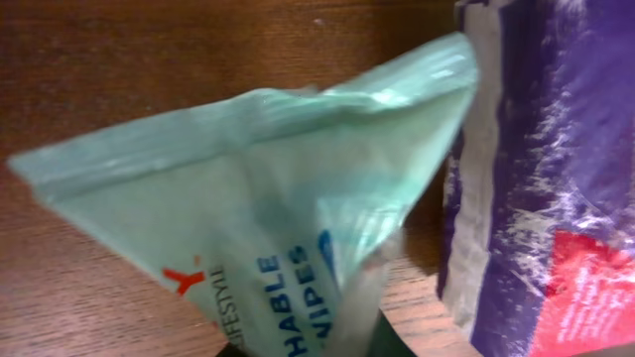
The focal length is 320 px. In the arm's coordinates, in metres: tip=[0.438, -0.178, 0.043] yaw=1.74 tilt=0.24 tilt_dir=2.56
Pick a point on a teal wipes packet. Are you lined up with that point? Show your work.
Teal wipes packet: pixel (250, 191)
Spot straight below the gripper: (299, 224)
Error right in the picture: about -0.020 m
Error up in the picture: about 0.019 m
Picture right, in the arm's axes = (cos(yaw), sin(yaw)) = (cos(1.74), sin(1.74)) = (-0.168, 0.986)
Picture up, in the arm's axes = (-sin(yaw), cos(yaw)) = (-0.986, -0.168)
Move = error right * picture right + error up * picture up = -0.020 * (-0.168, 0.986) + 0.019 * (-0.986, -0.168) = (-0.015, -0.023) m
Target = tip + move = (0.438, -0.178) + (-0.015, -0.023) = (0.423, -0.201) m
Length of the move = sqrt((-0.015)^2 + (-0.023)^2) = 0.027 m
Lined up (within 0.02 m)? 0.027 >= 0.02, so no
